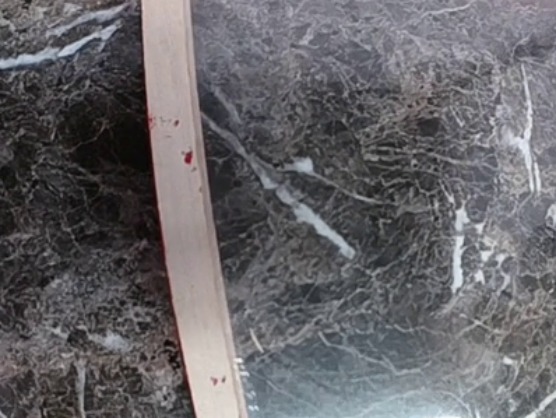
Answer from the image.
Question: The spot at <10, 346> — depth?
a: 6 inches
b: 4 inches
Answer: a

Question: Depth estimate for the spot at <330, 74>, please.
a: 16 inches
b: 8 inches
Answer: b

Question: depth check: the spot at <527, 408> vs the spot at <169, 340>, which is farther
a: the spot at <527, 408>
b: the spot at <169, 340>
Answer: a

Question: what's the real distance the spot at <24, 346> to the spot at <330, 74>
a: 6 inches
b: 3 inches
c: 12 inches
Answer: a

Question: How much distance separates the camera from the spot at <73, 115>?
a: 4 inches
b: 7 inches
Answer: b

